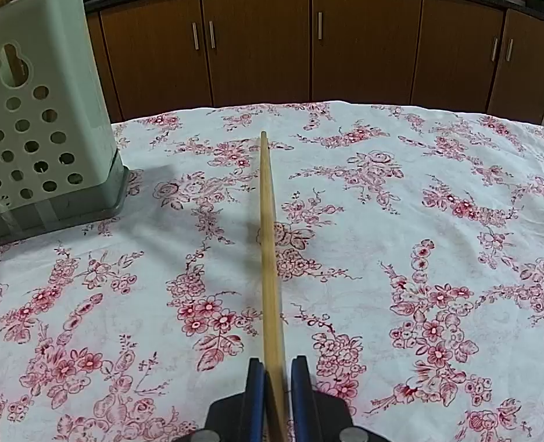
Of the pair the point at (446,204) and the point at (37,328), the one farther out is the point at (446,204).
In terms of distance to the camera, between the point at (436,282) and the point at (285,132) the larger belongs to the point at (285,132).
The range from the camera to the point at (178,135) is 28.4 centimeters.
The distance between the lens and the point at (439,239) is 18.1 centimeters.
